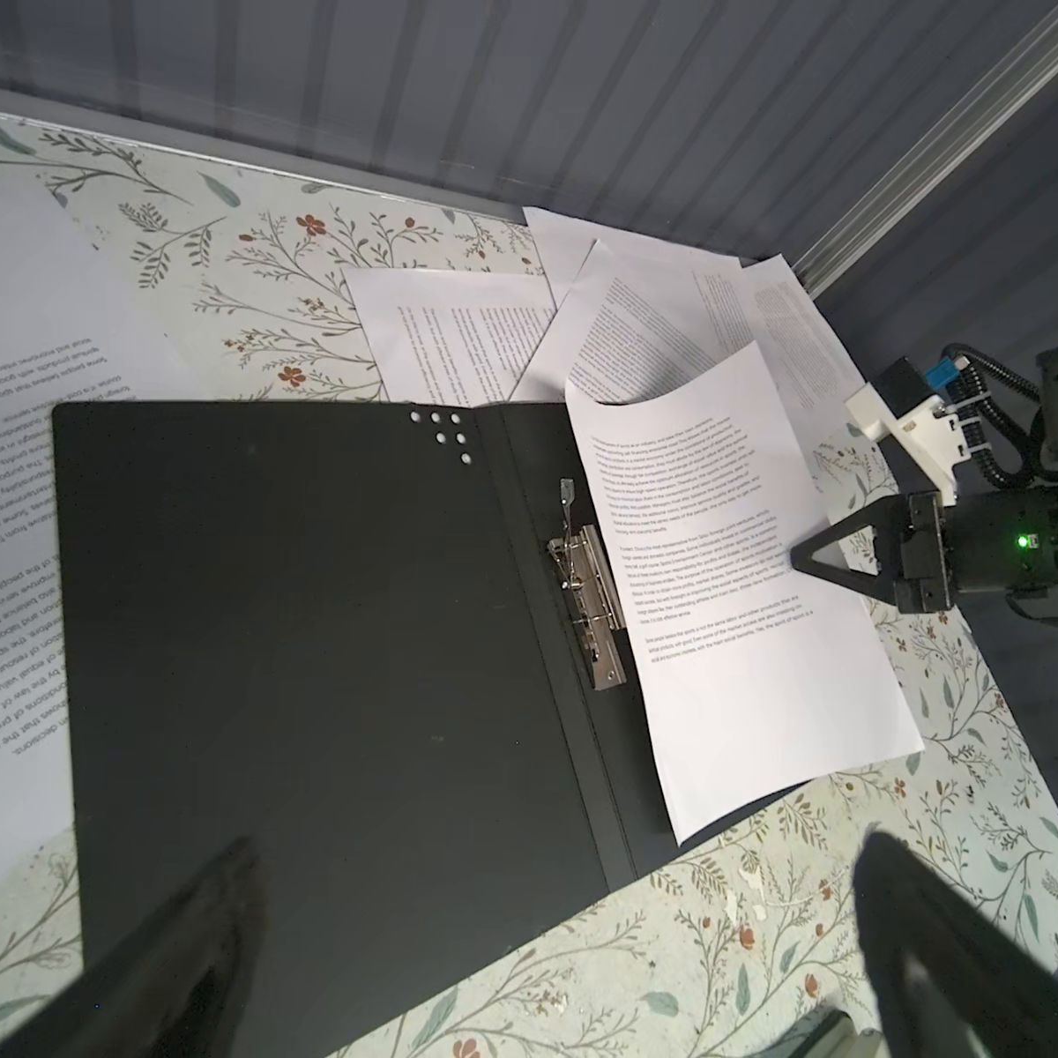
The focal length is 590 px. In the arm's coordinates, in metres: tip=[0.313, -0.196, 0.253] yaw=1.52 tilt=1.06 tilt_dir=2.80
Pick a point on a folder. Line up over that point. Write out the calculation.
Folder: at (344, 648)
Going straight down, the gripper lands at: (321, 890)
Offset right in the picture ≈ -0.008 m (measured parallel to the ground, though from here the point appears right of the landing spot)
Offset up in the picture ≈ 0.107 m
Picture right, in the arm's axes = (cos(yaw), sin(yaw)) = (cos(1.52), sin(1.52)) = (0.051, 0.999)
Picture up, in the arm's axes = (-sin(yaw), cos(yaw)) = (-0.999, 0.051)
Move = offset right × picture right + offset up × picture up = -0.008 × (0.051, 0.999) + 0.107 × (-0.999, 0.051) = (-0.107, -0.003) m
New position = tip + move = (0.313, -0.196) + (-0.107, -0.003) = (0.206, -0.199) m
Length of the move = √((-0.107)² + (-0.003)²) = 0.107 m
Lined up already (within 0.02 m)? 0.107 ≥ 0.02, so no
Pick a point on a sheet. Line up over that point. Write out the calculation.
Sheet: at (773, 696)
Going straight down, the gripper lands at: (321, 890)
Offset right in the picture ≈ 0.304 m
Offset up in the picture ≈ 0.119 m
Picture right, in the arm's axes = (cos(yaw), sin(yaw)) = (cos(1.52), sin(1.52)) = (0.051, 0.999)
Picture up, in the arm's axes = (-sin(yaw), cos(yaw)) = (-0.999, 0.051)
Move = offset right × picture right + offset up × picture up = 0.304 × (0.051, 0.999) + 0.119 × (-0.999, 0.051) = (-0.103, 0.310) m
New position = tip + move = (0.313, -0.196) + (-0.103, 0.310) = (0.210, 0.114) m
Length of the move = √((-0.103)² + 0.310²) = 0.327 m
Lined up already (within 0.02 m)? 0.327 ≥ 0.02, so no
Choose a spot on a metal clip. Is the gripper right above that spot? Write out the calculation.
Metal clip: at (579, 556)
Going straight down, the gripper lands at: (321, 890)
Offset right in the picture ≈ 0.137 m
Offset up in the picture ≈ 0.190 m
Picture right, in the arm's axes = (cos(yaw), sin(yaw)) = (cos(1.52), sin(1.52)) = (0.051, 0.999)
Picture up, in the arm's axes = (-sin(yaw), cos(yaw)) = (-0.999, 0.051)
Move = offset right × picture right + offset up × picture up = 0.137 × (0.051, 0.999) + 0.190 × (-0.999, 0.051) = (-0.183, 0.147) m
New position = tip + move = (0.313, -0.196) + (-0.183, 0.147) = (0.130, -0.049) m
Length of the move = √((-0.183)² + 0.147²) = 0.235 m
Lined up (within 0.02 m)? 0.235 ≥ 0.02, so no
